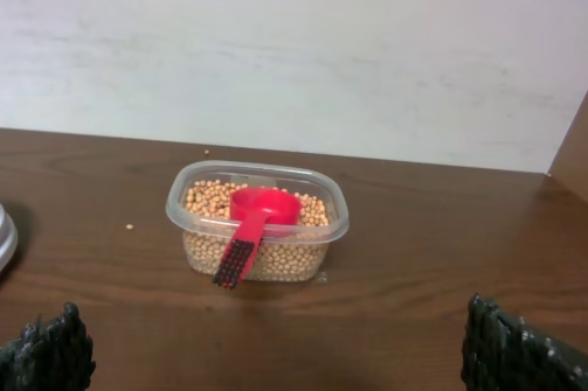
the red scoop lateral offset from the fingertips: Left by 1.2 cm
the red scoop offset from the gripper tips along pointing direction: 20.3 cm
